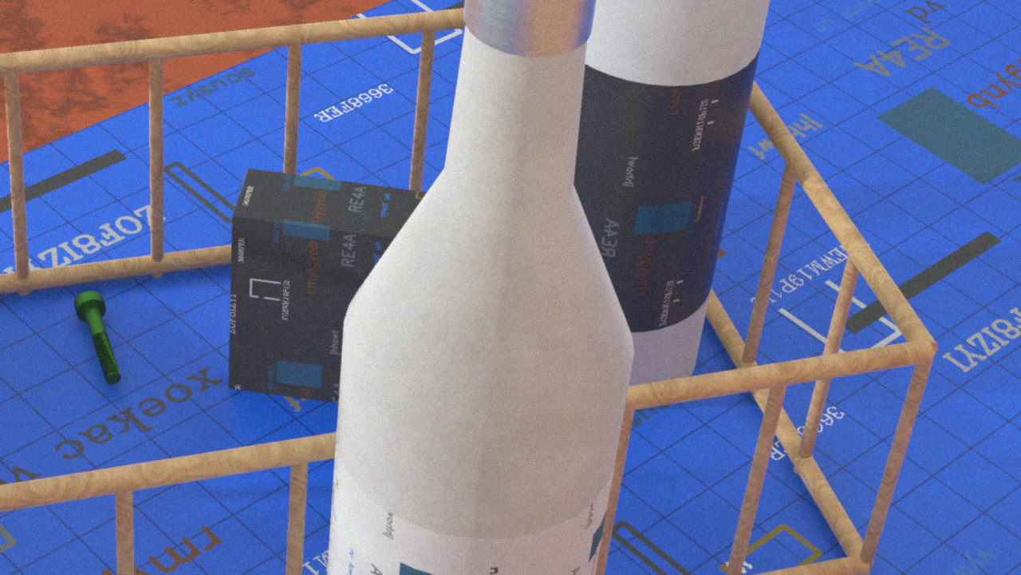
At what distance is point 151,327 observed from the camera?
837mm

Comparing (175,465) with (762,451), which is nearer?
(175,465)

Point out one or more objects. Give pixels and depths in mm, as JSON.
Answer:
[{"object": "bolt", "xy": [92, 315], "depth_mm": 826}]

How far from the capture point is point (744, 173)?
0.951 meters

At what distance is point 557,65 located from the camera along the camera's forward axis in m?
0.500

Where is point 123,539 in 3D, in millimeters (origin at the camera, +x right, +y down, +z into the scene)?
(-113, 74, 640)

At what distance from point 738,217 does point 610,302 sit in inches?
14.94

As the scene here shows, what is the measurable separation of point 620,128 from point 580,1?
0.831 ft

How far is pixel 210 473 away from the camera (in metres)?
0.632

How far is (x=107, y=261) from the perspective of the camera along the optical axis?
851mm

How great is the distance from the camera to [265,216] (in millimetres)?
762

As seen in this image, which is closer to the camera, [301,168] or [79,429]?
[79,429]

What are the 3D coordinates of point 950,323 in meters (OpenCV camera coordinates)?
(0.178, 0.014, 0.886)

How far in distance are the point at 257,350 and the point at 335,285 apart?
0.148 feet

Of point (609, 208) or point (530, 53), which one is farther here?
point (609, 208)

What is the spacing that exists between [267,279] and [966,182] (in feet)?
1.126

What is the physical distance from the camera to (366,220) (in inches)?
30.17

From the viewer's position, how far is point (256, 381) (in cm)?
81.1
